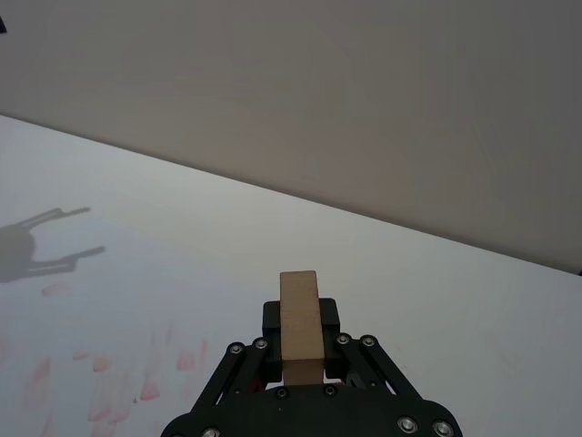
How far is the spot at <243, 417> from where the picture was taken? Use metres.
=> 0.100 metres
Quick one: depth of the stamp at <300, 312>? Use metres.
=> 0.151 metres
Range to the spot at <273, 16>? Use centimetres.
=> 36.6 centimetres
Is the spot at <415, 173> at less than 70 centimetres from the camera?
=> yep
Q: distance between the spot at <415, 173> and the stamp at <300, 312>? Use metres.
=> 0.292 metres
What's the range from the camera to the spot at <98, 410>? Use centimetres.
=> 22.8 centimetres
